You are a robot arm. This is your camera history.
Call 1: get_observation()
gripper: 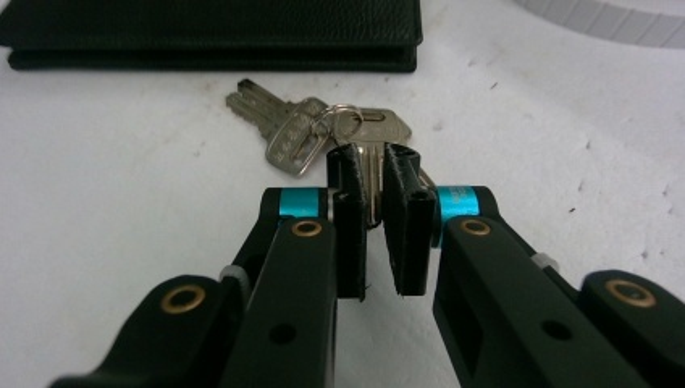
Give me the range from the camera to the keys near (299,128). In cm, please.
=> 13.3
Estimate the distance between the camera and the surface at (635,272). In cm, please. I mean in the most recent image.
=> 11.0
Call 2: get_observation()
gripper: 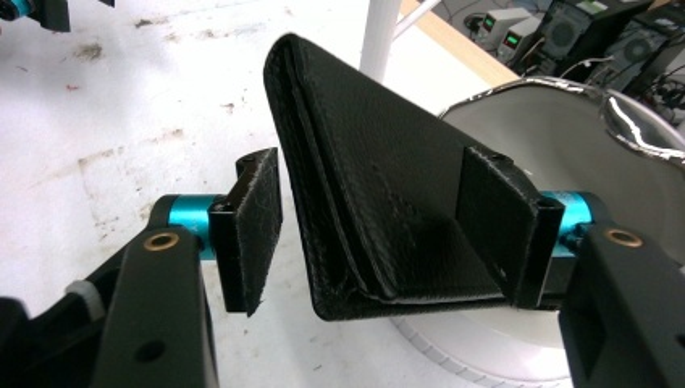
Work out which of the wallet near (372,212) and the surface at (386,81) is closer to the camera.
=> wallet near (372,212)
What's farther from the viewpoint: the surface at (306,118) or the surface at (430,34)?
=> surface at (430,34)
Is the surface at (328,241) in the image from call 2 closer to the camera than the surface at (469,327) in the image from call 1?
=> No
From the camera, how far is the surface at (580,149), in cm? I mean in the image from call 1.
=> 13.0
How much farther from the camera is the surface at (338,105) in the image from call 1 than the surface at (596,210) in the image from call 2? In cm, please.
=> 5.6
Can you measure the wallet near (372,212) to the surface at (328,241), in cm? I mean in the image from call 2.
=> 1.5
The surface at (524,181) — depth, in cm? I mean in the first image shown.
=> 12.6
